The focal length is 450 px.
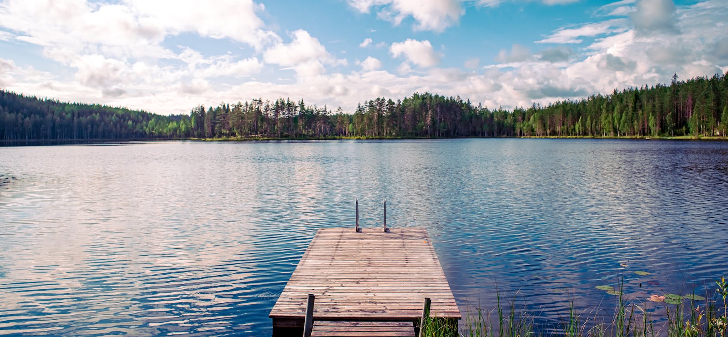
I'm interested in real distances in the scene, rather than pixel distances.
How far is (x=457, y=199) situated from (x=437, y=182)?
9.24 metres

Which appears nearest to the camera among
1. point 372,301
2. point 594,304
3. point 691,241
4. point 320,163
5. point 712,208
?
point 372,301

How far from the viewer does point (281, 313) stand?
835 centimetres

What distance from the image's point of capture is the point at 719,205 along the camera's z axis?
83.0 feet

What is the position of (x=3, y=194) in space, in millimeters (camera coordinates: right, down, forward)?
(-25322, 1856, 31641)

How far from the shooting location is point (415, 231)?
1608 cm

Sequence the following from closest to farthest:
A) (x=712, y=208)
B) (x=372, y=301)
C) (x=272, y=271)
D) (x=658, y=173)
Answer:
(x=372, y=301) → (x=272, y=271) → (x=712, y=208) → (x=658, y=173)

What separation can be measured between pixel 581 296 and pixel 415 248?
15.1 ft

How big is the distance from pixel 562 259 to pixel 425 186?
20223 mm

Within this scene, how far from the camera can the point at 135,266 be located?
1467 centimetres

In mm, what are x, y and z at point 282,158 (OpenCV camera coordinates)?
(-12668, -1490, 70188)

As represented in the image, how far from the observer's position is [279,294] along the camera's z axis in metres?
11.9

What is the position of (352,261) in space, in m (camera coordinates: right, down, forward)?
(-0.30, 2.50, 12.11)

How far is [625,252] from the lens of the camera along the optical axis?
15.9 meters

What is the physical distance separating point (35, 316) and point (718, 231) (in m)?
24.3

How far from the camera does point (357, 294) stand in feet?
30.8

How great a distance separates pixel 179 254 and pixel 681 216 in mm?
23240

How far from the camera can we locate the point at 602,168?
4872 cm

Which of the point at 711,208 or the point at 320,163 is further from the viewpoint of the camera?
the point at 320,163

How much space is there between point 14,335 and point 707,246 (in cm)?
2141

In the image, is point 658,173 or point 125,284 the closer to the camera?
point 125,284

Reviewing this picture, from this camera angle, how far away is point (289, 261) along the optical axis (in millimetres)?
15070

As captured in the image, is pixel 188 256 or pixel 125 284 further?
pixel 188 256
